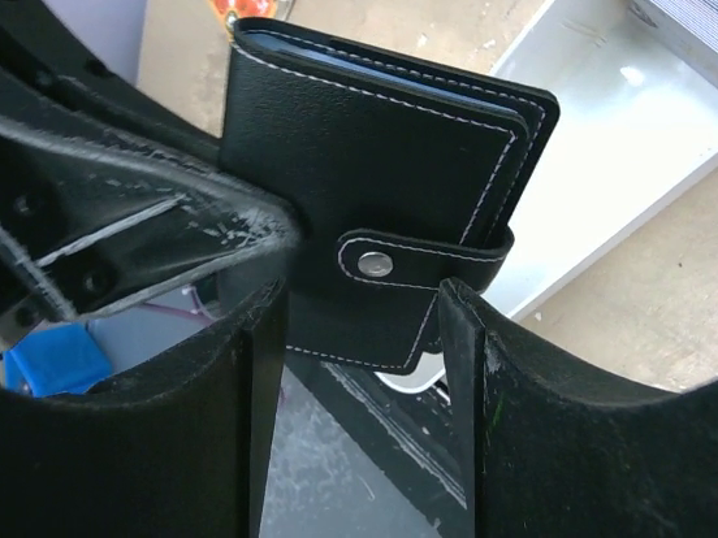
Prompt: Find the left/right offset of the card holder seen at (403,174) relative to the tips of the gripper. (in mm) No need to be exact. Digits only. Positive means right.
Response: 10

Prompt: Determine whether the long white oblong tray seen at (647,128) is within 100 mm of the end-effector fingertips.
Response: Nope.

Prompt: Compute the distance along the gripper's forward axis from the finger tips to the card holder seen at (403,174). (in mm) No need to be exact. Digits only.
Response: 6

